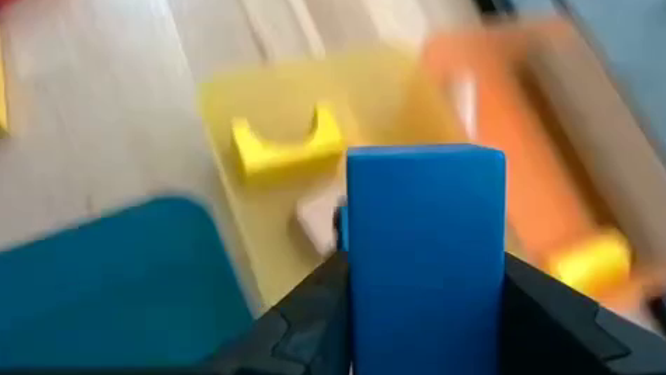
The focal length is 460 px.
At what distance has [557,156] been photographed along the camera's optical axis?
0.333 meters

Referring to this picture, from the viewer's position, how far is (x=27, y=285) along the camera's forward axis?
0.680ft

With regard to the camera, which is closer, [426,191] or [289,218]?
[426,191]

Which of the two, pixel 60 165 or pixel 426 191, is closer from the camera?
pixel 426 191

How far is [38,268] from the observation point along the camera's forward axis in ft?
0.666

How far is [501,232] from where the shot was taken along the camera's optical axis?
8.4 cm

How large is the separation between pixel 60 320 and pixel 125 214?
66mm

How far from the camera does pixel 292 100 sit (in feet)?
0.913

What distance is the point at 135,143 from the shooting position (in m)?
0.278

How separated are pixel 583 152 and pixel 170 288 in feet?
0.933

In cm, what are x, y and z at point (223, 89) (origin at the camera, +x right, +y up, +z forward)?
(-5.6, 5.0, 24.2)

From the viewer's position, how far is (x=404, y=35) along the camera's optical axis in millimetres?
353

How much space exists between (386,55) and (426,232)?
0.663 feet

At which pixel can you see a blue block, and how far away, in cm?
(425, 285), 8.5 cm

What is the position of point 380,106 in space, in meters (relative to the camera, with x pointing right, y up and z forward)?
(0.032, 0.054, 0.305)

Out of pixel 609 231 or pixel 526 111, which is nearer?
pixel 609 231

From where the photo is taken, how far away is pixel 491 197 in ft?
0.272

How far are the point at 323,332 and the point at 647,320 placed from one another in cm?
32.1

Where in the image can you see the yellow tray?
(342,103)
